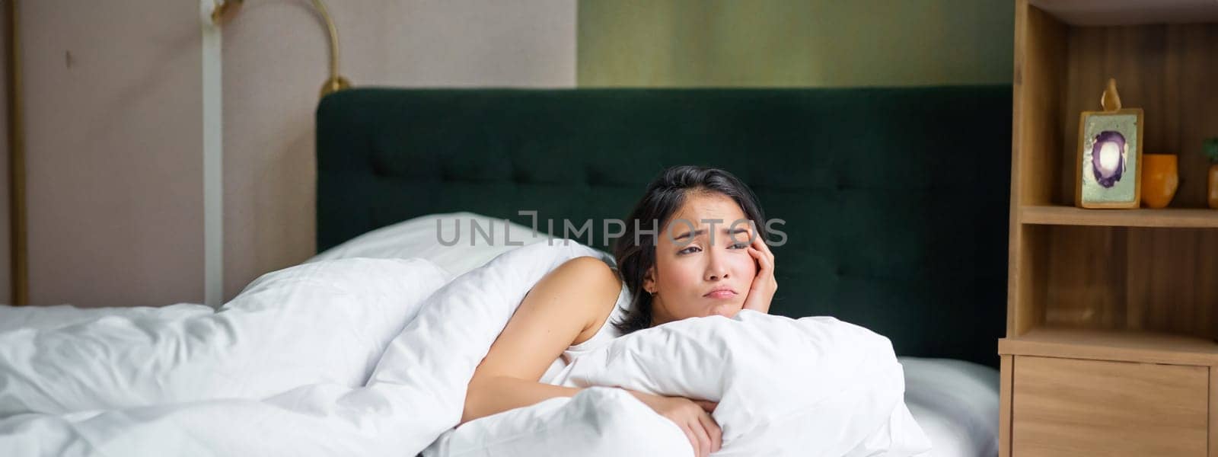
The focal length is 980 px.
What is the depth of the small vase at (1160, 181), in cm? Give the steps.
Opposite edges: (1160, 153), (1160, 208)
Actual size ≈ 9.9 cm
Size in pixels = 208 − 153 = 55 px
Distance = focal length × actual size / size in pixels = 980 × 9.9 / 55 = 176.4 cm
